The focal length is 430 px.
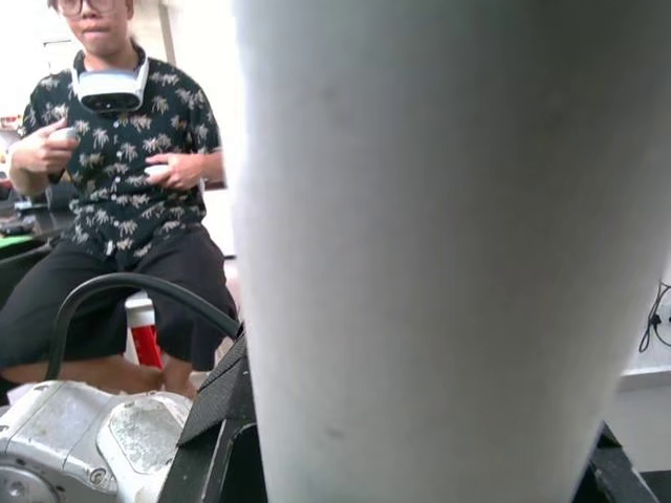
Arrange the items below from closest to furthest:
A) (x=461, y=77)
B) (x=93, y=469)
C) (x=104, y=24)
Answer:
(x=461, y=77)
(x=93, y=469)
(x=104, y=24)

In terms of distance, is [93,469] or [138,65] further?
[138,65]

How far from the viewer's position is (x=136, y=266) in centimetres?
112.1

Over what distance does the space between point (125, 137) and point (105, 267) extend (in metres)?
0.363

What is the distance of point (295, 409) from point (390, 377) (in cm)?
1.6

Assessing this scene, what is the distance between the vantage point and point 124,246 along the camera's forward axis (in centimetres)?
114.0

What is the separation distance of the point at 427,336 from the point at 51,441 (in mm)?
204

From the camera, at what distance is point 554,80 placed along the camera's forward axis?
4.1cm

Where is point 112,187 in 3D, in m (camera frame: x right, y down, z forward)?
(-0.619, -0.168, 1.184)

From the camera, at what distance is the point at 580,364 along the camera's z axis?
5.3 cm

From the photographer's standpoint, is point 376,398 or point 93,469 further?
point 93,469

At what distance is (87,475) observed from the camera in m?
0.182

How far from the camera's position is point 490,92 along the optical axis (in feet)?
0.135

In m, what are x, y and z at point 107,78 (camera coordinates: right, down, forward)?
(-0.621, -0.462, 1.159)

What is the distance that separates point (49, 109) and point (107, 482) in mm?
1273

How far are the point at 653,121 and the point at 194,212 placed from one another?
4.405 ft

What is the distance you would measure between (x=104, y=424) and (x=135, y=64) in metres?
1.310

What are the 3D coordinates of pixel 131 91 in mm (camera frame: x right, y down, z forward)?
(-556, -426, 1160)

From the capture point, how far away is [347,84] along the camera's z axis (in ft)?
0.142

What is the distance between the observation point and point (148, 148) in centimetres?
120.1

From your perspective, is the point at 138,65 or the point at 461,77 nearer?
the point at 461,77

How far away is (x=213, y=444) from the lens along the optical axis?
0.211 ft

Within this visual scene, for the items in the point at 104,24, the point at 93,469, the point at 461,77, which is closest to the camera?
the point at 461,77
